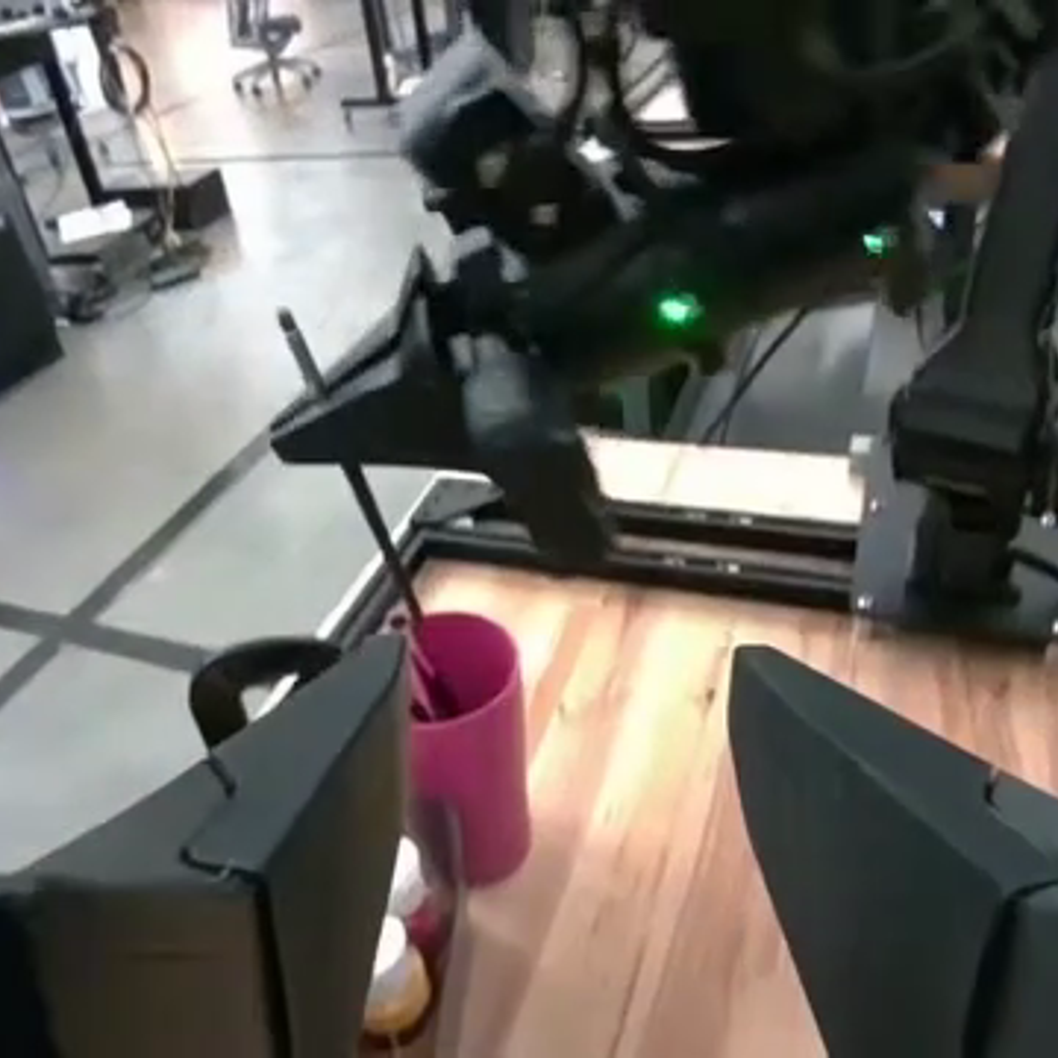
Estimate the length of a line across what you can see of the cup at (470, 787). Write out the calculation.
True size: about 14.0 cm
Endpoints: (459, 611), (477, 884)
Apparent size = sqrt((477 - 459)^2 + (884 - 611)^2) = 274 px
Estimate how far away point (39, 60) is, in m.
3.67
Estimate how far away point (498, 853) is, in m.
0.47
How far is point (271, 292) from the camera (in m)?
3.77
